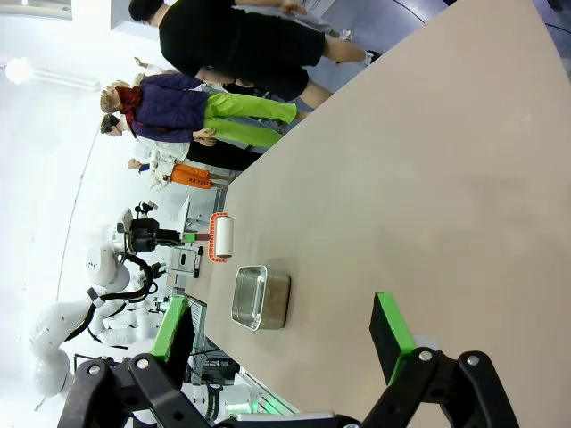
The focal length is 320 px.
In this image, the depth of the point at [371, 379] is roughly 0.358 m.
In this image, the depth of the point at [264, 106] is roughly 2.257 m.
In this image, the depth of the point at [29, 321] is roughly 3.458 m.
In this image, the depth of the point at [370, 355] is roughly 0.372 m.
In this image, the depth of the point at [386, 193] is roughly 0.423 m.
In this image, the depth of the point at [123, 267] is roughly 0.820 m.
